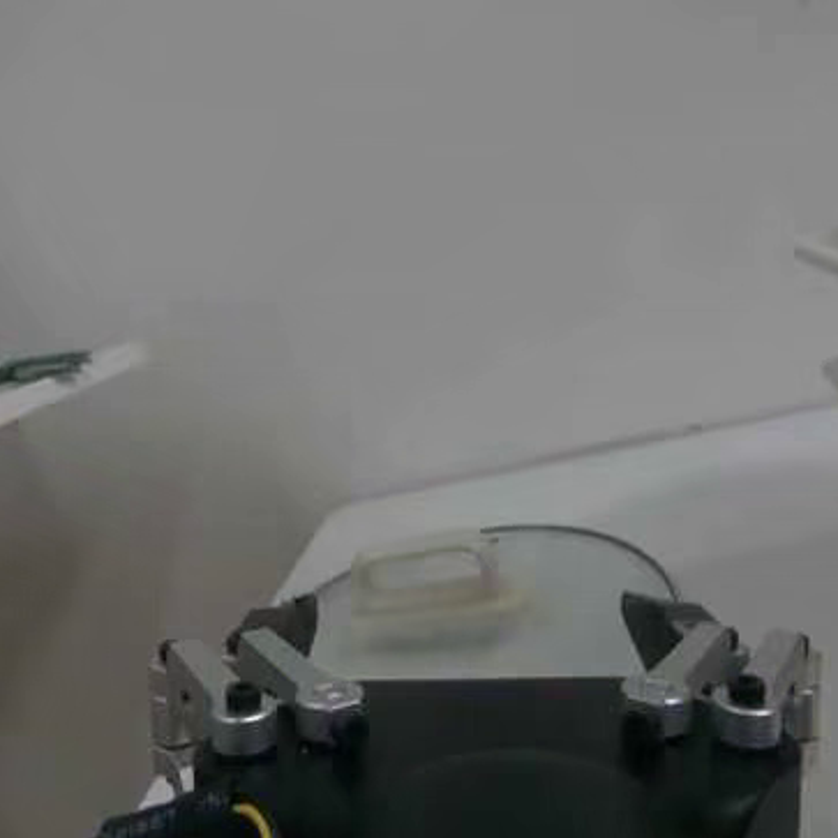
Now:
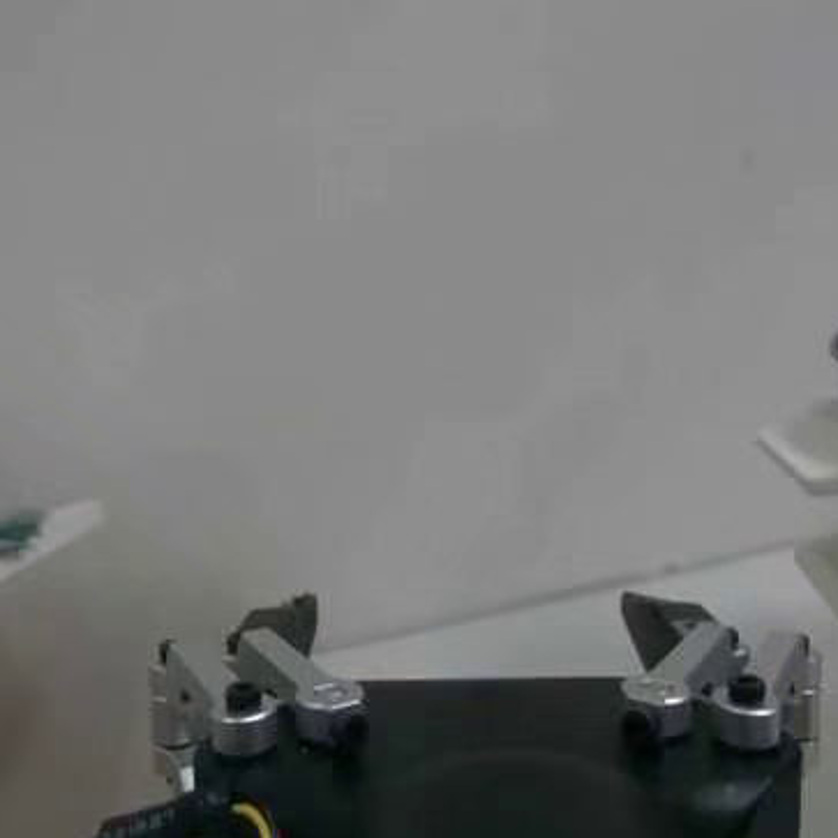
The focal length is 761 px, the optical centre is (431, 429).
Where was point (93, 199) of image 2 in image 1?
[129, 41]
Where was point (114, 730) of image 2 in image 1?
[156, 573]
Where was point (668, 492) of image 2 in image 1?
[698, 352]
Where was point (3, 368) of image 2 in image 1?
[44, 217]
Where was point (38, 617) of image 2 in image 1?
[83, 464]
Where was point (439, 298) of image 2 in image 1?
[477, 149]
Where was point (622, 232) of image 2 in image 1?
[667, 79]
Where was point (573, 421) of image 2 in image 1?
[607, 278]
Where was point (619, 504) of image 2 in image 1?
[649, 363]
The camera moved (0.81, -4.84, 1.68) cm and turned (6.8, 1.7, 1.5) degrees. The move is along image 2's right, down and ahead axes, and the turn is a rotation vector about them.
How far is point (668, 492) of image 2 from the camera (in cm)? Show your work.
Same point in image 1: (698, 352)
Lens distortion: small
Without the rotation = (698, 352) rotated by (-6.8, -1.7, -1.5) degrees = (671, 436)
Parallax in y = 436 - 492 = -56 px
Pixels from centre = 436 - 429 = 7 px
Depth = (focal length * move down - pixels from centre * move ahead) / parallax = (761 * (-4.84) - 7 * 1.68) / (-56) = (-3683.24 - 11.76) / (-56) = -3695 / (-56) = 66.0 cm
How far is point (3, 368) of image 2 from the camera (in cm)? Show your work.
Same point in image 1: (44, 217)
Lens distortion: small
Without the rotation = (44, 217) rotated by (-6.8, -1.7, -1.5) degrees = (21, 319)
Parallax in y = 319 - 368 = -49 px
Pixels from centre = 319 - 429 = -110 px
Depth = (focal length * move down - pixels from centre * move ahead) / parallax = (761 * (-4.84) - (-110) * 1.68) / (-49) = (-3683.24 - (-184.8)) / (-49) = -3498.44 / (-49) = 71.4 cm
